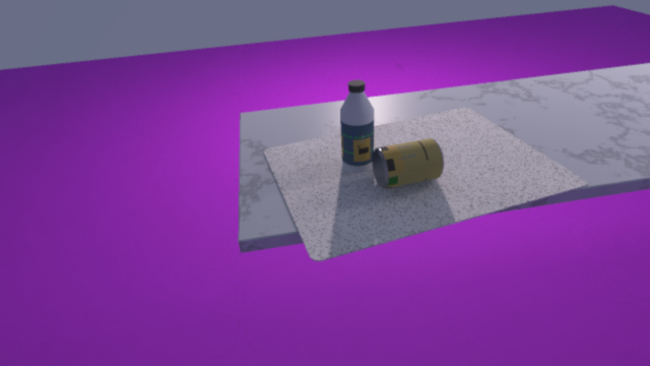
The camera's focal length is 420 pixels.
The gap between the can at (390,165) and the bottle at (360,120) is 0.019m.
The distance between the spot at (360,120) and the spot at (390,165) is 0.101m.
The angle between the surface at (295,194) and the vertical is 90°.
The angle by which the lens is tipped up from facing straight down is 56°.
